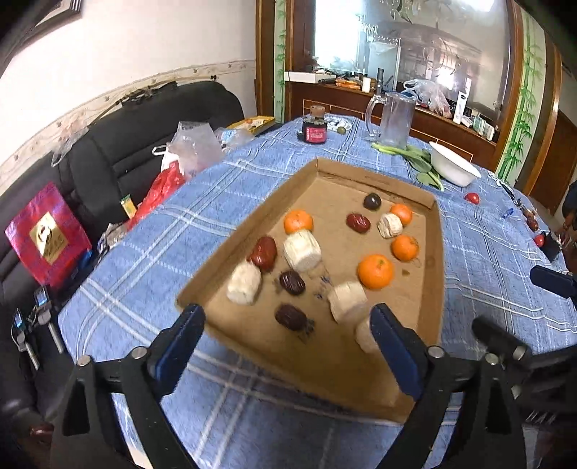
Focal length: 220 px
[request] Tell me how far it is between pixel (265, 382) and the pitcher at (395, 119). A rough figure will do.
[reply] 563 millimeters.
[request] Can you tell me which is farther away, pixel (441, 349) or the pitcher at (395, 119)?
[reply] The pitcher at (395, 119).
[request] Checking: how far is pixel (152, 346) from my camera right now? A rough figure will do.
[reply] 66 millimeters.
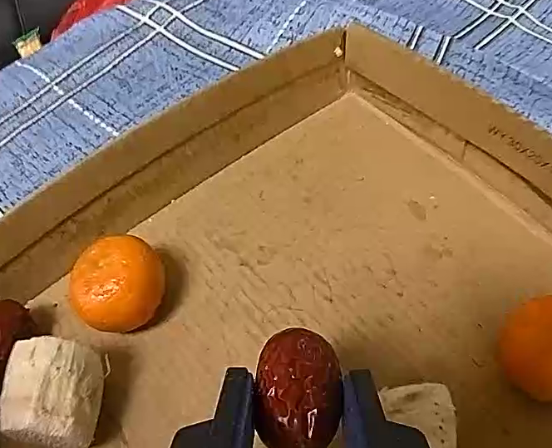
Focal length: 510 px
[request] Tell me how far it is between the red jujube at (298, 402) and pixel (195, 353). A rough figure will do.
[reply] 66 millimeters.
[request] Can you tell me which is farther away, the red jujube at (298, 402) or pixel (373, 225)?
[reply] Pixel (373, 225).
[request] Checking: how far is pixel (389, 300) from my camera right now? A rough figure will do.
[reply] 172 millimeters.
